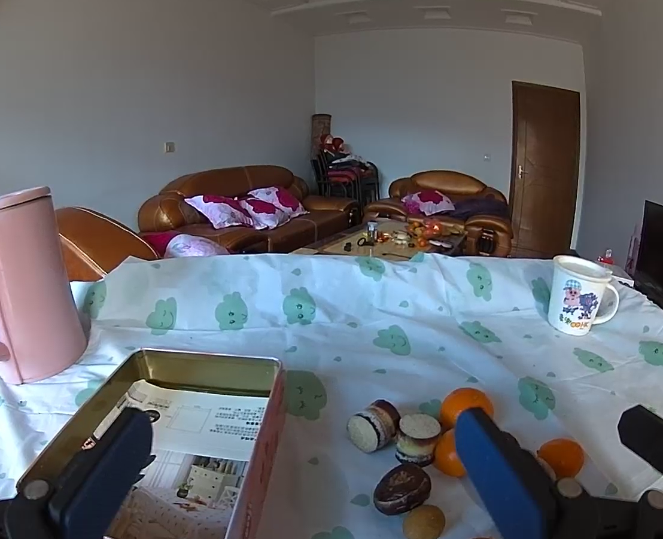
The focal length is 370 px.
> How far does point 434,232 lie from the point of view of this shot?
2.33 metres.
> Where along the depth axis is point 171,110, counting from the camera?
2.69 metres.
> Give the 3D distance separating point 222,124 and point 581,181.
4.14 metres.
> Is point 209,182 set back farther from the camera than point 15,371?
Yes.
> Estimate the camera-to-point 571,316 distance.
0.45 metres.
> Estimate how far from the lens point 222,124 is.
3.28 metres.
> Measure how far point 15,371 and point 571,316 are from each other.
0.73 metres.
